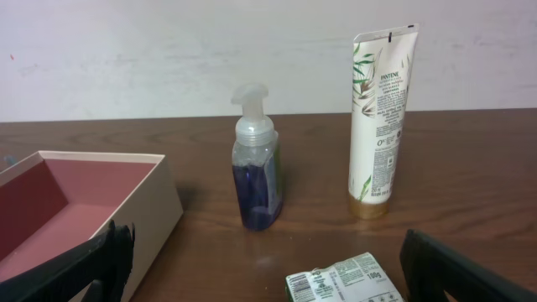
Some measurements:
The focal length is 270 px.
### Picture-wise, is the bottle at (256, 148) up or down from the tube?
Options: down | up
down

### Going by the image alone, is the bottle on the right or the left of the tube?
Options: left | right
left

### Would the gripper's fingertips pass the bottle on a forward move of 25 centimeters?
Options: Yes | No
Yes

